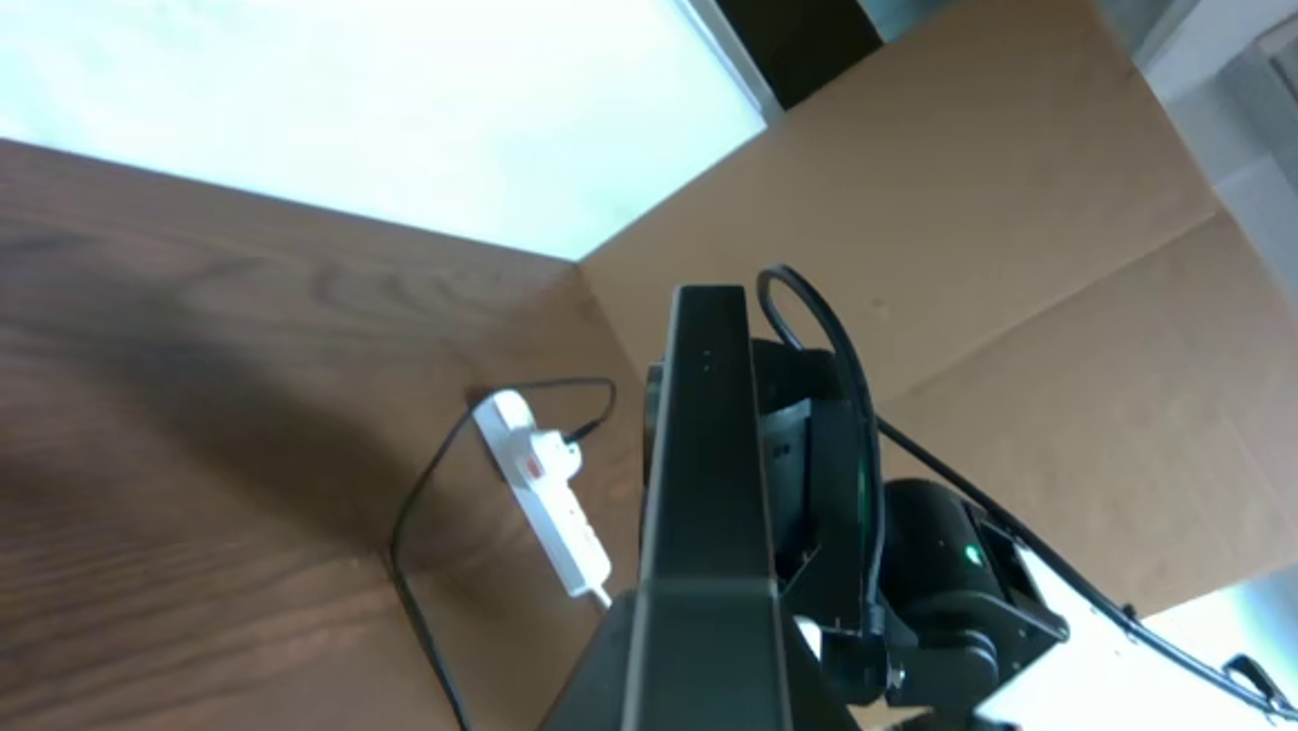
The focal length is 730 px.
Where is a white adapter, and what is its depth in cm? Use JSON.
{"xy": [539, 461], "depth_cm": 66.7}
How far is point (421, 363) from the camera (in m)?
0.673
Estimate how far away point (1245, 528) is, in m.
0.870
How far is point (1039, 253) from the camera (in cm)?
92.2
